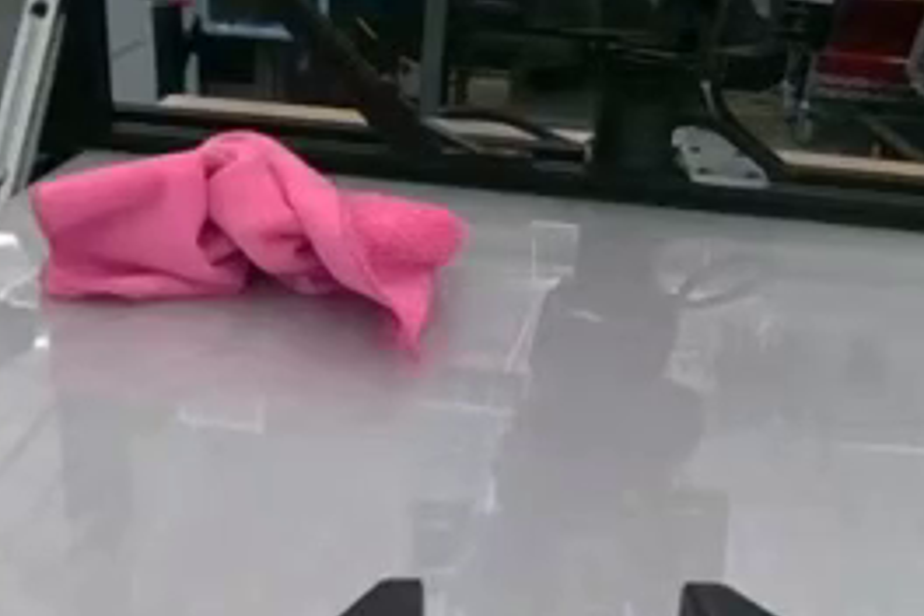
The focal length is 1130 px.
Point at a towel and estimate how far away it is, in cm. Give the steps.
Position in the image: (246, 232)
Endpoints: (29, 199), (452, 257)
Size in pixels = √((452 - 29)² + (257 - 199)²) = 427 px
Actual size ≈ 18.8 cm
Distance = focal length · actual size / size in pixels = 1130 · 18.8 / 427 = 49.8 cm
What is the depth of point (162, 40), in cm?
245.2
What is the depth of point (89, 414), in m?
0.420
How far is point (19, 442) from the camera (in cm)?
39.9
